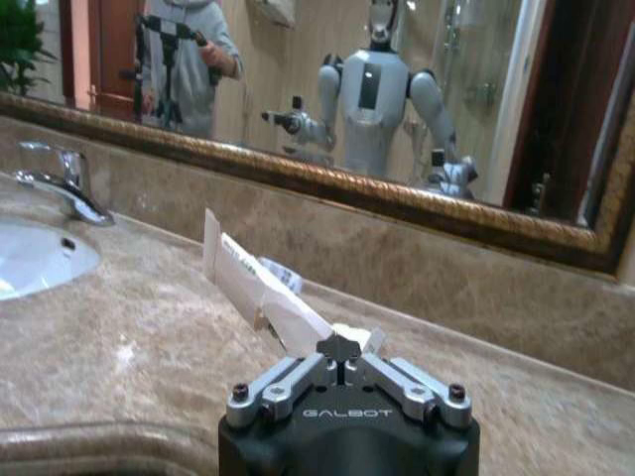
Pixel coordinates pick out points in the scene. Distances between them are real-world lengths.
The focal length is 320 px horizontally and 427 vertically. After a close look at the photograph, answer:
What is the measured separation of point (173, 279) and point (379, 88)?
1032 mm

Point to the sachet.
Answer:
(246, 286)

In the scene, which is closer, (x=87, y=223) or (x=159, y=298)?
(x=159, y=298)

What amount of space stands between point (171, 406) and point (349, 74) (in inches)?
49.37

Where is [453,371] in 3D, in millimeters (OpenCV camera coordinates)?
(197, 141, 476)

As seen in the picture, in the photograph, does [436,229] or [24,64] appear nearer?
[436,229]

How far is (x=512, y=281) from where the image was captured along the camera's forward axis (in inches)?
21.28

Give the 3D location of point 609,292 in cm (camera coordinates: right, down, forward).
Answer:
(45.0, 5.6, 50.0)

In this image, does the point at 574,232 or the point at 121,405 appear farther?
the point at 574,232

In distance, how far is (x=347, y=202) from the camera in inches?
24.19

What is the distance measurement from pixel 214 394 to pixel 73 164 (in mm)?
602

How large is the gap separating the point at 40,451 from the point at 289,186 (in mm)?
467

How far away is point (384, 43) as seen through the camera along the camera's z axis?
1.302 m

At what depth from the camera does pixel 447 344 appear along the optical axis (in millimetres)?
540

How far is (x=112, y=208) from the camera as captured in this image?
81.2 cm

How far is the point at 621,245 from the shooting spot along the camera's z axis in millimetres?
489

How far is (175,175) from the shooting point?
29.00 inches

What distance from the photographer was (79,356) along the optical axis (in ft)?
1.236
